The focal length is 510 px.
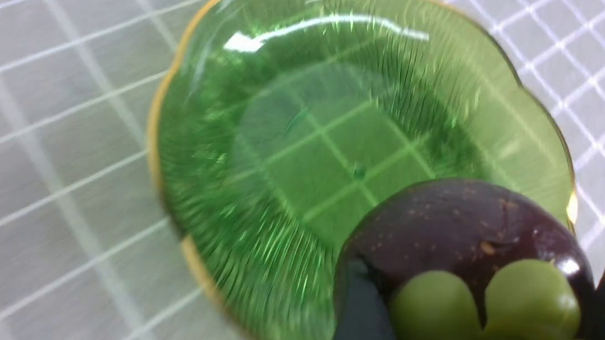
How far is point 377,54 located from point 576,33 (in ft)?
0.909

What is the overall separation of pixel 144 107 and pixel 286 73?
94 millimetres

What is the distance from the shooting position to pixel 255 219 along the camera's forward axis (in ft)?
0.945

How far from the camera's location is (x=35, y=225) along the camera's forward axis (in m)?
0.248

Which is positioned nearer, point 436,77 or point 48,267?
point 48,267

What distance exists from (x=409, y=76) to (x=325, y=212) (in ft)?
0.380

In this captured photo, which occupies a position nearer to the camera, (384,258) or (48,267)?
(384,258)

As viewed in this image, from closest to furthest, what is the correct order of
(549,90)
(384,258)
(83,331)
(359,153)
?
(384,258), (83,331), (359,153), (549,90)

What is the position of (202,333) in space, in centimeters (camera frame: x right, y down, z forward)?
(-5.0, 8.1, 25.1)

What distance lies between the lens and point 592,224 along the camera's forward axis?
0.391 meters

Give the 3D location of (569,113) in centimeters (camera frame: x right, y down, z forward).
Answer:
(23.1, -4.9, 44.6)

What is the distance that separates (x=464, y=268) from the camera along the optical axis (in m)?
0.101

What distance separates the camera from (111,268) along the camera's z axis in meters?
0.250

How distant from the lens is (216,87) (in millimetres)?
301

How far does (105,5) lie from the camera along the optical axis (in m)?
0.328

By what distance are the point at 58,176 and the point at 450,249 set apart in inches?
8.85

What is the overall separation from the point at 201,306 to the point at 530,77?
35.0 centimetres

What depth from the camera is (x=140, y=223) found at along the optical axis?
26.7cm

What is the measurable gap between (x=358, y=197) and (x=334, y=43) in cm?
10.6

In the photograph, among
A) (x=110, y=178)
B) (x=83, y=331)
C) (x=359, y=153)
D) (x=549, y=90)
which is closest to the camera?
(x=83, y=331)

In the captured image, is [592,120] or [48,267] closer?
[48,267]

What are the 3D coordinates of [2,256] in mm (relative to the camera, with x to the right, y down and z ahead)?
(-141, 41, 236)

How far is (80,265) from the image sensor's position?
0.806 ft
